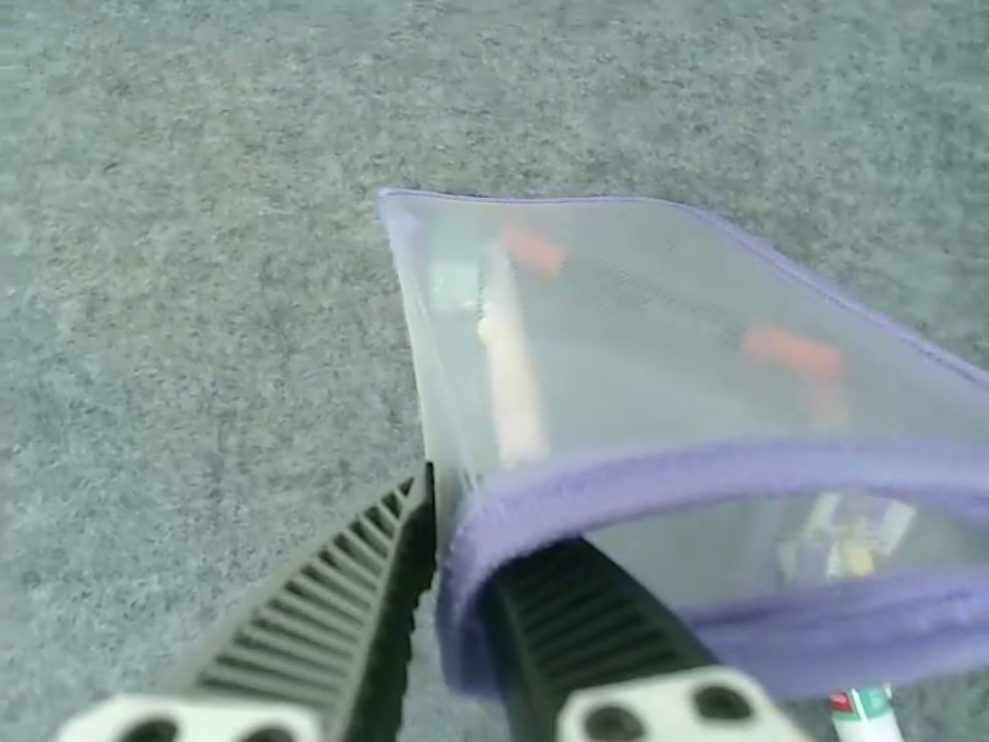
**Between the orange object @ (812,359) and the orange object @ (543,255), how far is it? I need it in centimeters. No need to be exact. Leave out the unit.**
10

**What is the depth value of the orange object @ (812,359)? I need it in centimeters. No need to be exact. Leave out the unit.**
24

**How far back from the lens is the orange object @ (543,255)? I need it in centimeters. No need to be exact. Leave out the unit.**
26

